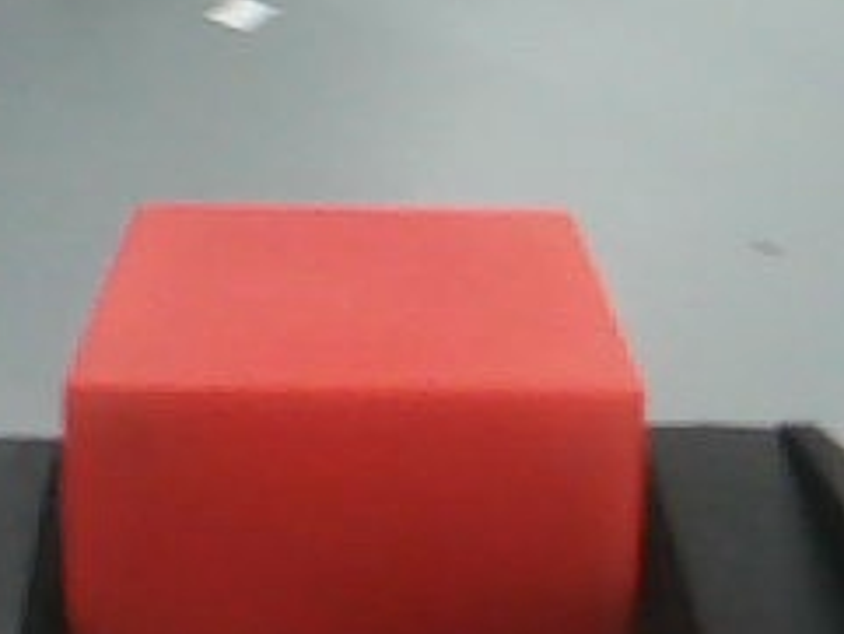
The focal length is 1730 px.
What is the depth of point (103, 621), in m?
0.107
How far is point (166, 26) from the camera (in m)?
2.009
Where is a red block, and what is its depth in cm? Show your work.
Pixel: (355, 429)
Opposite edges: (63, 542), (637, 551)
Span in pixels = sqrt((637 - 63)**2 + (551 - 542)**2) = 574 px
Actual span ~ 3.5 cm
Distance from the camera = focal length * actual span / span in pixels = 1730 * 3.5 / 574 = 10.5 cm
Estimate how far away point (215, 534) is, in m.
0.105
